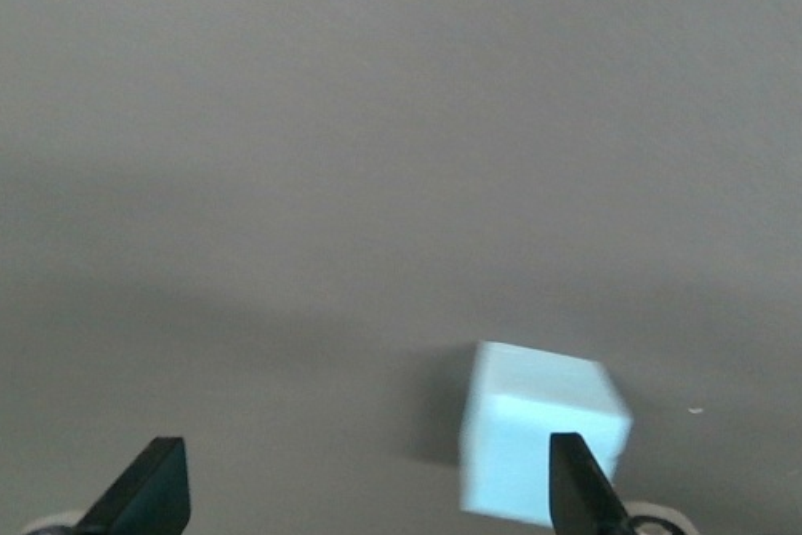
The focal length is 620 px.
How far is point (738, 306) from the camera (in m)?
0.311
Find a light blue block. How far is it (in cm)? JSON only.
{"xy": [527, 394], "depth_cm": 26.9}
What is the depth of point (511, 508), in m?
0.269
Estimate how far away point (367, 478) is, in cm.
34.8
